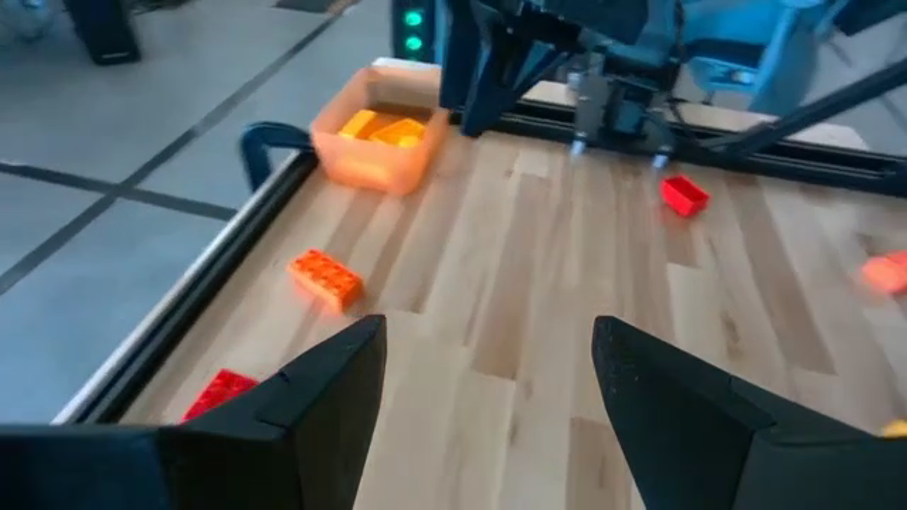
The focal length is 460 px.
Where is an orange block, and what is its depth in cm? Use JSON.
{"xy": [329, 281], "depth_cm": 40.0}
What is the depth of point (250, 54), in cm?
284.7
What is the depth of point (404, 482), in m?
0.303
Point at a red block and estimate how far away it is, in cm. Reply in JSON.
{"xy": [685, 196], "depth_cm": 51.8}
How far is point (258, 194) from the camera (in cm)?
49.4
